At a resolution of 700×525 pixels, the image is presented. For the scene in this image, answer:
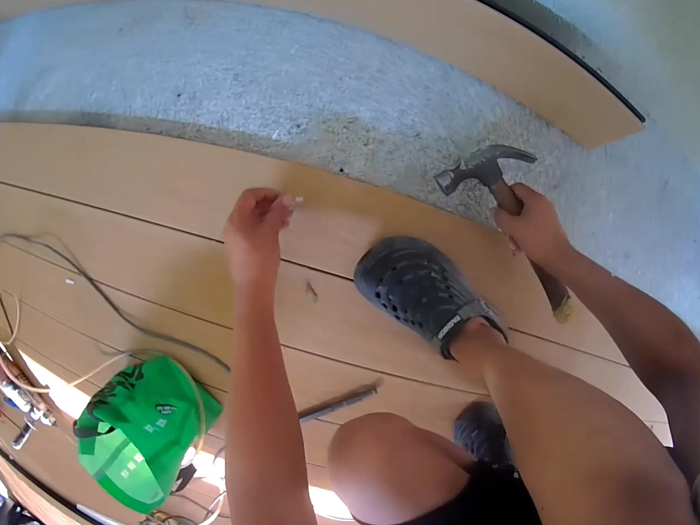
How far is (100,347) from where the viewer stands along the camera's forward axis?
1.945ft

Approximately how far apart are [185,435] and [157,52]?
65.6cm

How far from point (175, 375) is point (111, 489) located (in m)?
0.289

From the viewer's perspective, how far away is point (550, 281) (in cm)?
42.6

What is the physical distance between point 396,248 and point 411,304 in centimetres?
8.3

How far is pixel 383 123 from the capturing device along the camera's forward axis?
0.485 metres

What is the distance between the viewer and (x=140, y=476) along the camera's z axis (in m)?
0.497

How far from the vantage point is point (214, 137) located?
0.491 m

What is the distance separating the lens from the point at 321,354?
55.6 cm

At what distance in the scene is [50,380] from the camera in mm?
635

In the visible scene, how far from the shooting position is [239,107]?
476mm

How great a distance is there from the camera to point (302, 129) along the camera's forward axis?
48.9cm

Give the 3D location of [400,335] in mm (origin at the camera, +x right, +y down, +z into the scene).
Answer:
(87, 124, 571)

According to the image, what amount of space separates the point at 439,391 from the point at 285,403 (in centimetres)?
36.8

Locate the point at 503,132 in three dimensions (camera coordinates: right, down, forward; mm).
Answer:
(248, -212, 480)

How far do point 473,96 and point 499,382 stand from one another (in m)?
0.418

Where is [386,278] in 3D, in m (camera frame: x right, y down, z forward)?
(0.051, 0.022, 0.474)
